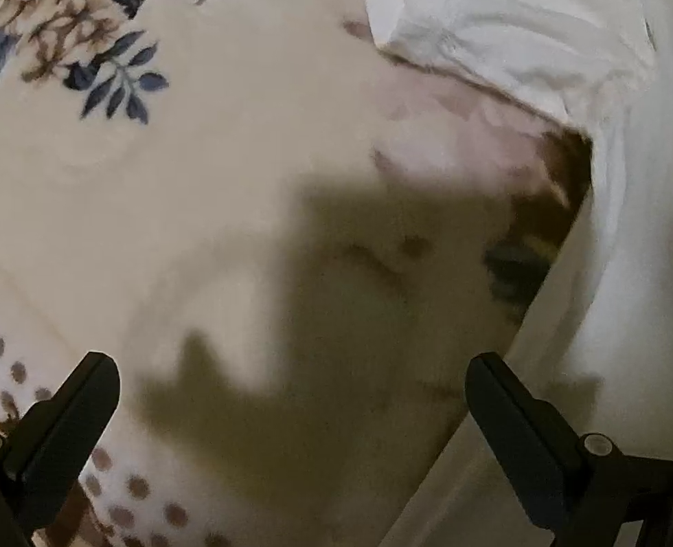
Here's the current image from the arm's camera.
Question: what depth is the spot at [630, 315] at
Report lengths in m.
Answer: 0.129 m

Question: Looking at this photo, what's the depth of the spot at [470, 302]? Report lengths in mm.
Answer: 143 mm

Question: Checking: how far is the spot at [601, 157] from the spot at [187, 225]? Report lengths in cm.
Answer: 15.4 cm

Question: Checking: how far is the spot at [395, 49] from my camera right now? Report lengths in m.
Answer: 0.146 m

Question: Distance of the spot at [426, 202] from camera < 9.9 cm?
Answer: No

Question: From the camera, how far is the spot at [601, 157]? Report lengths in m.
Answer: 0.121 m

